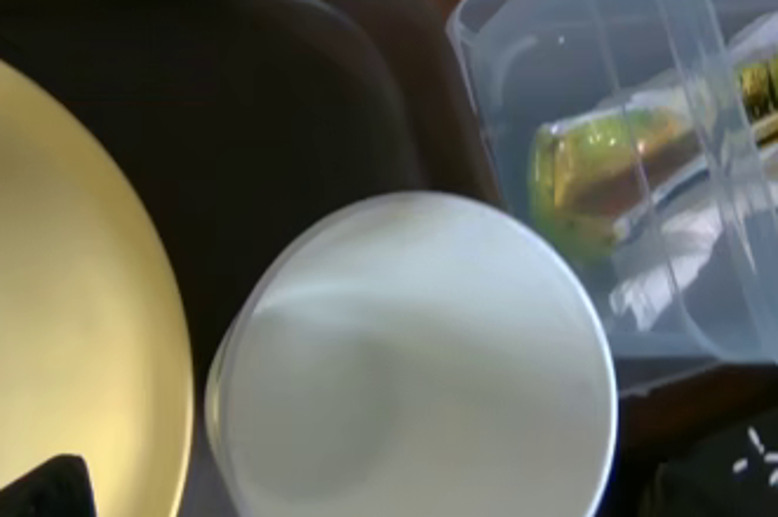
Question: Looking down the gripper's axis, how far ahead of the tips is the cup seen at (x=363, y=435) in m? No need to be exact. Number only.
Answer: 0.08

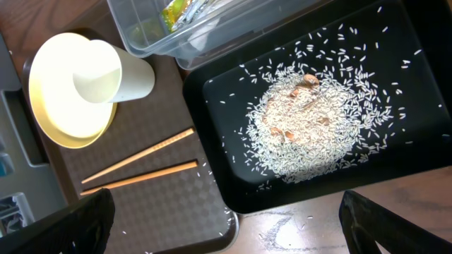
Question: Looking down the gripper's axis, how far ahead of the tips is the black tray seen at (x=418, y=20) in m? No need to be exact. Number only.
Answer: 0.19

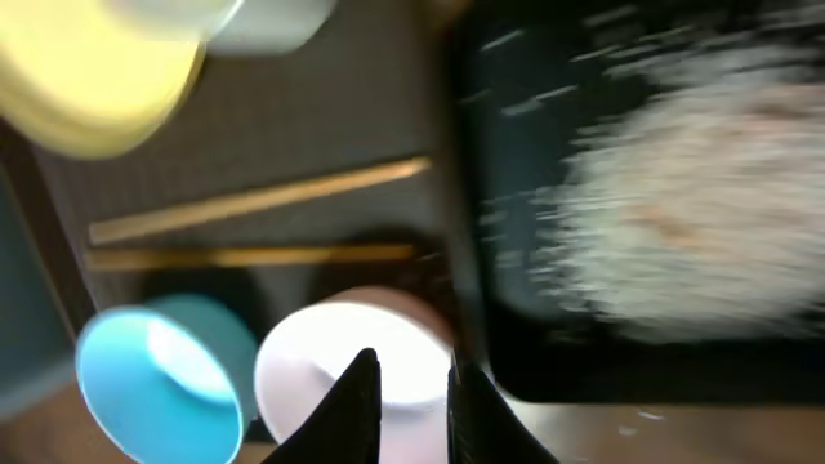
Question: Looking down the gripper's axis, how far ahead of the tips is the black tray seen at (x=554, y=353) in m? No need to be exact. Number only.
Answer: 0.11

